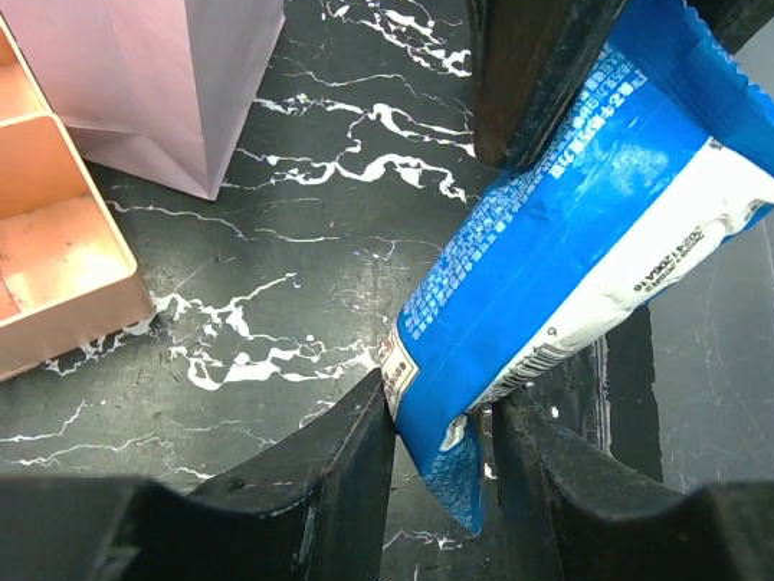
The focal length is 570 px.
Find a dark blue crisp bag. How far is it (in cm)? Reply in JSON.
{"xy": [669, 157], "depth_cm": 9.7}
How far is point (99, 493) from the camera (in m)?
0.03
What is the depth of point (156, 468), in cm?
31.4
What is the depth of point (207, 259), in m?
0.35
